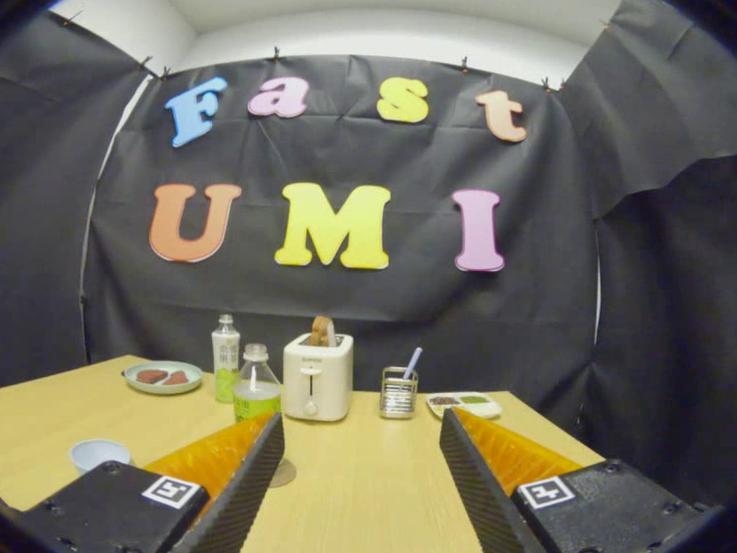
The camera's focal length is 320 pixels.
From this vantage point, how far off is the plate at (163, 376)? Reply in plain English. Looking through the camera, the plate at (163, 376) is about 61.3 centimetres away.
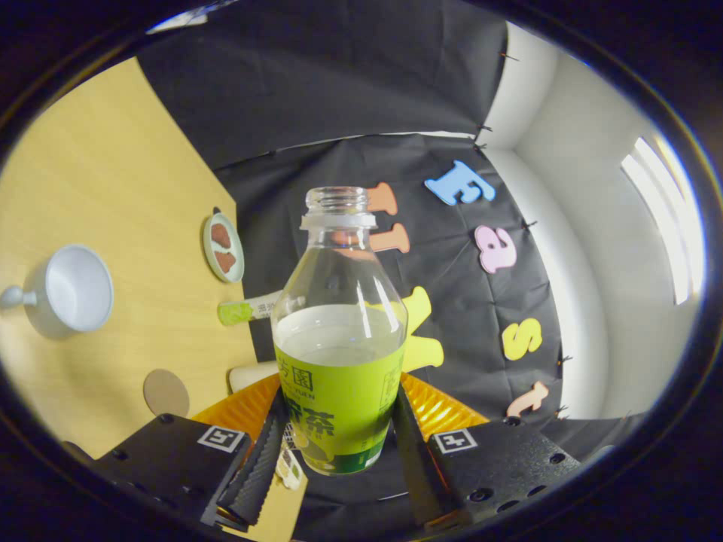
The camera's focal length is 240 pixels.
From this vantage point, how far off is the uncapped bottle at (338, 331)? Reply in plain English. Looking through the camera, the uncapped bottle at (338, 331) is about 9.1 centimetres away.
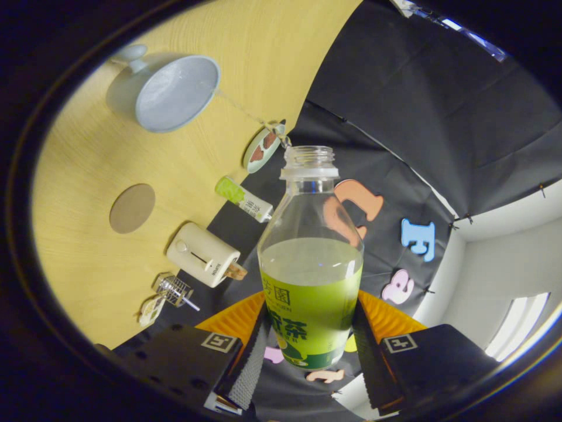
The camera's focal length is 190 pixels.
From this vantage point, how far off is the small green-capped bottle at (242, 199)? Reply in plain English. Looking through the camera, the small green-capped bottle at (242, 199) is about 49.7 centimetres away.
